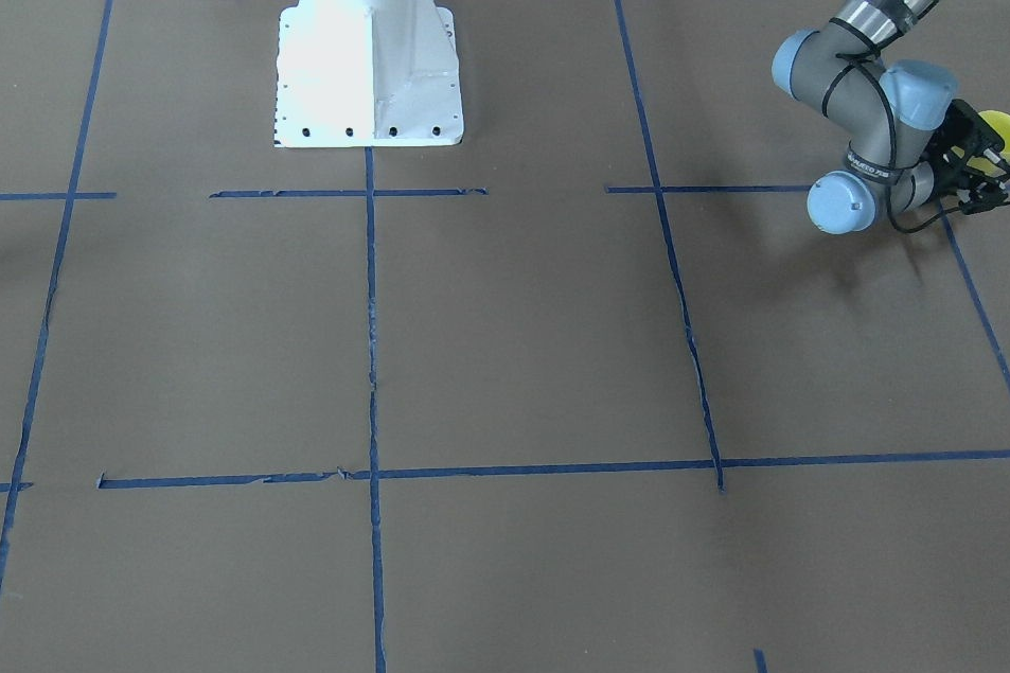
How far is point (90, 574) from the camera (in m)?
0.780
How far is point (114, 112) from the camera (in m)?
1.029
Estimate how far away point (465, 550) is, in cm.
80.8
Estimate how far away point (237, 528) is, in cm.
80.5
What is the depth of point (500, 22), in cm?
114.0
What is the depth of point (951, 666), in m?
0.775
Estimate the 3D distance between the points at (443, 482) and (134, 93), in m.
0.721
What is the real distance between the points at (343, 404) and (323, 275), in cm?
18.1
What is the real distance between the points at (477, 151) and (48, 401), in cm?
64.3
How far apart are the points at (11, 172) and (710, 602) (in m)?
1.023
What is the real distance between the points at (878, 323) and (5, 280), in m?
1.113
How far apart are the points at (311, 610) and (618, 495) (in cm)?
36.5
